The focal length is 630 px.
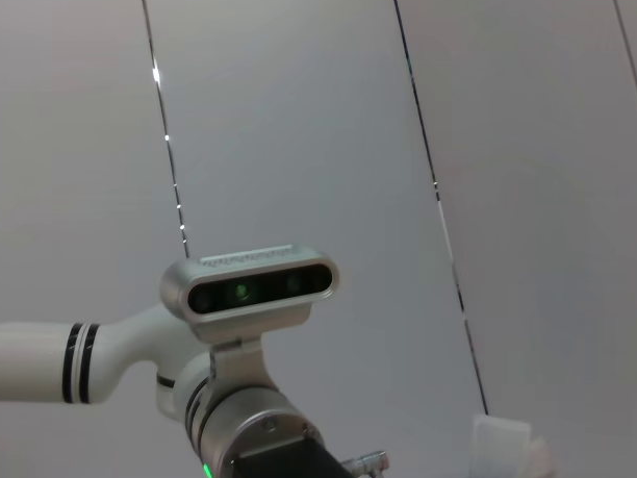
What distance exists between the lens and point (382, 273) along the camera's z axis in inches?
37.51

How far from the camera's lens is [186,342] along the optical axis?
18.12 inches

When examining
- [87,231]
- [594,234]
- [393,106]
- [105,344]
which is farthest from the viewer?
[393,106]

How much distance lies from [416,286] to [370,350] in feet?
0.40

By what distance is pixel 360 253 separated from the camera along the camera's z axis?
94.7 cm

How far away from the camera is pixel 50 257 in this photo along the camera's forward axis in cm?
82.2

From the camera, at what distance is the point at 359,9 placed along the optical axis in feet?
3.31

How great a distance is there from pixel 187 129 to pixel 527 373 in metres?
0.58

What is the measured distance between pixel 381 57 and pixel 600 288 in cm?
49.8

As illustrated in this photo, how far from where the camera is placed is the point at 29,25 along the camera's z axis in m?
0.86

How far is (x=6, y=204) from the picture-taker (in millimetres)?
817

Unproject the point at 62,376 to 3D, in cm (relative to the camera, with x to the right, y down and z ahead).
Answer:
(-18.2, 9.8, 45.7)

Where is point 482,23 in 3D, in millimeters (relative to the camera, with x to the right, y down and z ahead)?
(218, -286, 839)

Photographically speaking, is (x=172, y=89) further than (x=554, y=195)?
Yes

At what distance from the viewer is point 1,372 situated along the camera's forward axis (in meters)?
0.45

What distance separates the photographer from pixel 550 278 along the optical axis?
0.80 meters

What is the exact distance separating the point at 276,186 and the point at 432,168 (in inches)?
10.04

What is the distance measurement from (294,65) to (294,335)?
40.8 cm

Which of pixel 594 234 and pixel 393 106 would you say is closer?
pixel 594 234

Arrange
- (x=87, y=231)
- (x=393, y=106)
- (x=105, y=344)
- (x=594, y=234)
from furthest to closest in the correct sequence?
(x=393, y=106), (x=87, y=231), (x=594, y=234), (x=105, y=344)

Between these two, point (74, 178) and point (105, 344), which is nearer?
point (105, 344)

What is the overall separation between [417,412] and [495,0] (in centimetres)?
58.3

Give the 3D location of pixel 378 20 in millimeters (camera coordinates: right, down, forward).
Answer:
(96, -351, 1013)
